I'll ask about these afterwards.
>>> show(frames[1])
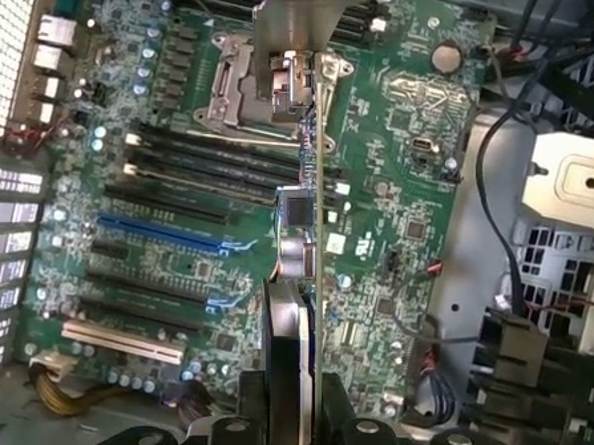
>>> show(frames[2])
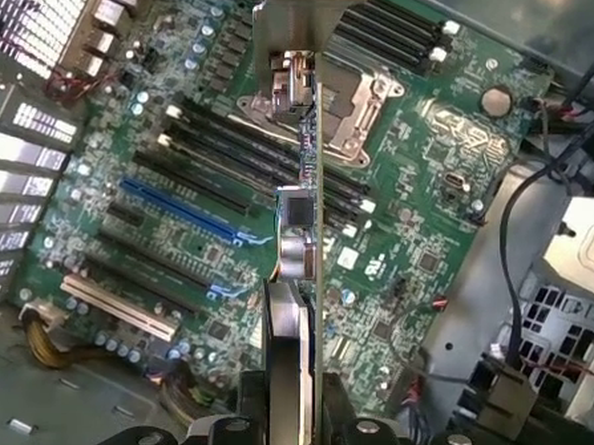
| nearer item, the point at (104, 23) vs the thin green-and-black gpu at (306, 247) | The thin green-and-black gpu at (306, 247). |
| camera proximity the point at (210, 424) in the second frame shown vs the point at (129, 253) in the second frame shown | The point at (210, 424) in the second frame shown. |
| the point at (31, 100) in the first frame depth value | 13.5 in. |
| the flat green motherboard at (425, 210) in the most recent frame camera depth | 15.0 in. |
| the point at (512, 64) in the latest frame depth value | 15.2 in. |
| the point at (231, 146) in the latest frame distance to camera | 14.5 in. |
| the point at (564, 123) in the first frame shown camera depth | 15.2 in. |
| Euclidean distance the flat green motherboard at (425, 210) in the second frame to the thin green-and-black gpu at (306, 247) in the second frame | 9.9 in. |
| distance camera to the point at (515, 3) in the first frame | 14.4 in. |
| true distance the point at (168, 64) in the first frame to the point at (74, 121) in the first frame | 3.0 in. |
